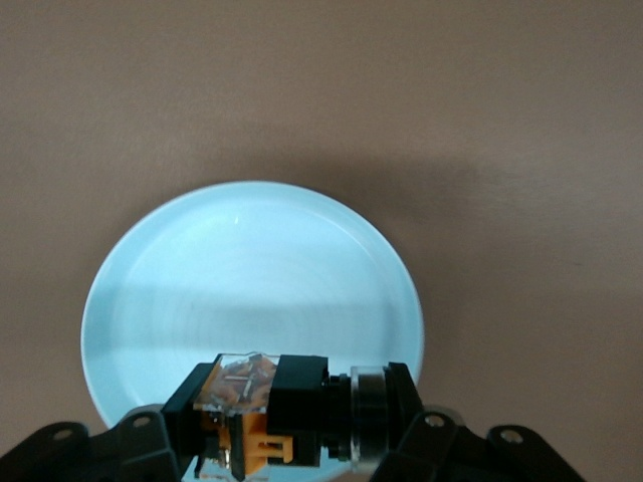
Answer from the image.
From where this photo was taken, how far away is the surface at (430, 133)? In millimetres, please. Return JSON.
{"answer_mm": 219}
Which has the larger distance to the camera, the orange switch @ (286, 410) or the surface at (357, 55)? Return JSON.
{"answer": "surface at (357, 55)"}
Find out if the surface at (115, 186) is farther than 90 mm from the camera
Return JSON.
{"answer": true}
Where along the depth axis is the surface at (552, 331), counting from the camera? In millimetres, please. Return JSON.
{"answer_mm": 252}
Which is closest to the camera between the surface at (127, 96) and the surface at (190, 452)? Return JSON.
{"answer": "surface at (190, 452)"}
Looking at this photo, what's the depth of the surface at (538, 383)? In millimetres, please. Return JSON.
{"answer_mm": 259}
